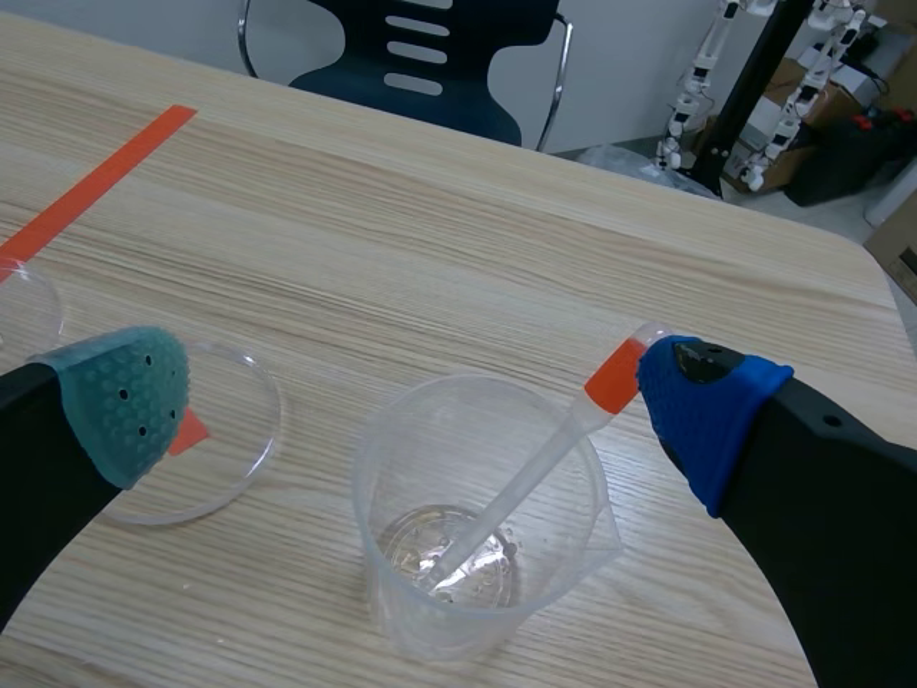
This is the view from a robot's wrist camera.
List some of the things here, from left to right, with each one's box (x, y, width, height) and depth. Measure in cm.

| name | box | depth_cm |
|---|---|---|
| clear petri dish | [0, 261, 63, 113] | 28.5 |
| orange tape strip | [0, 105, 209, 351] | 31.8 |
| clear petri dish | [105, 343, 176, 183] | 26.3 |
| dark blue chair | [238, 0, 334, 150] | 99.1 |
| cardboard box | [764, 59, 99, 71] | 154.9 |
| black case | [785, 110, 132, 96] | 160.4 |

